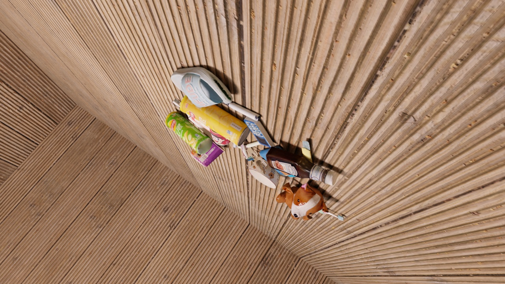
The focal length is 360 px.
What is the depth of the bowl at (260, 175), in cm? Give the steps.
Opposite edges: (248, 166), (278, 182)
Actual span parallel to the image plane ≈ 11.4 cm
Span in the image = √((278 - 248)² + (182 - 166)²) = 34 px
Depth = focal length · actual span / span in the image = 360 · 11.4 / 34 = 120.7 cm
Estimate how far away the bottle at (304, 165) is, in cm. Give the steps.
Opposite edges: (265, 154), (336, 179)
Actual span parallel to the image plane ≈ 20.2 cm
Span in the image = √((336 - 265)² + (179 - 154)²) = 75 px
Depth = focal length · actual span / span in the image = 360 · 20.2 / 75 = 97.0 cm
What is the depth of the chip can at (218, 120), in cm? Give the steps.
Opposite edges: (181, 100), (246, 137)
Actual span parallel to the image plane ≈ 22.4 cm
Span in the image = √((246 - 181)² + (137 - 100)²) = 75 px
Depth = focal length · actual span / span in the image = 360 · 22.4 / 75 = 107.5 cm
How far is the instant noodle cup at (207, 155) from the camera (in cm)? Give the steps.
Opposite edges: (197, 161), (216, 144)
Actual span parallel to the image plane ≈ 10.1 cm
Span in the image = √((216 - 197)² + (161 - 144)²) = 25 px
Depth = focal length · actual span / span in the image = 360 · 10.1 / 25 = 145.4 cm
